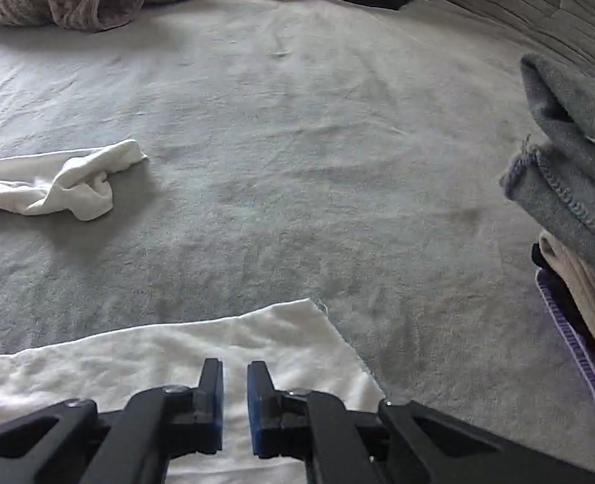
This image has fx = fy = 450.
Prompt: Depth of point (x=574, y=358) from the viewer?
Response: Approximately 8.5 inches.

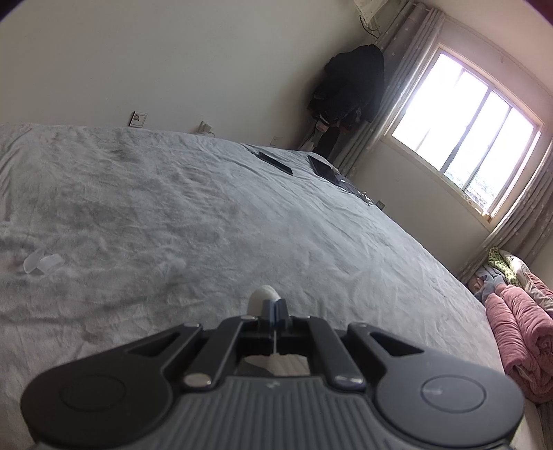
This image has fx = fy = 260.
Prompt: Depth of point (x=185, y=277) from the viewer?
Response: Approximately 12.9 inches.

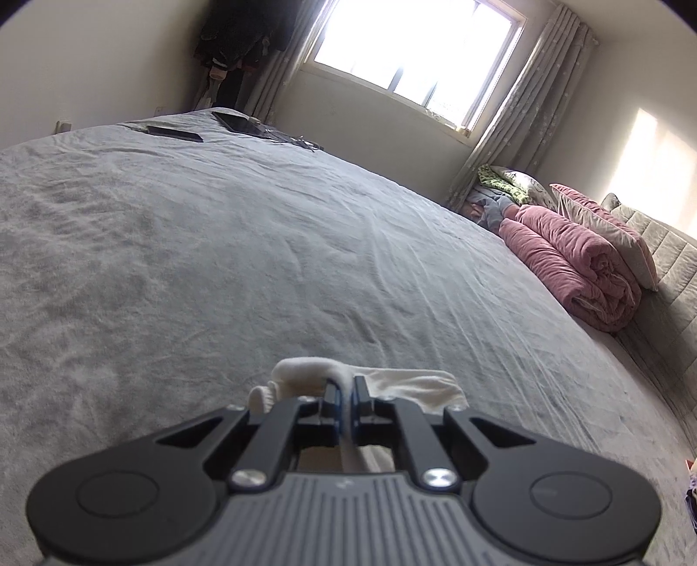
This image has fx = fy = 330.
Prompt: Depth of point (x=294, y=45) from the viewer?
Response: Approximately 65.1 inches.

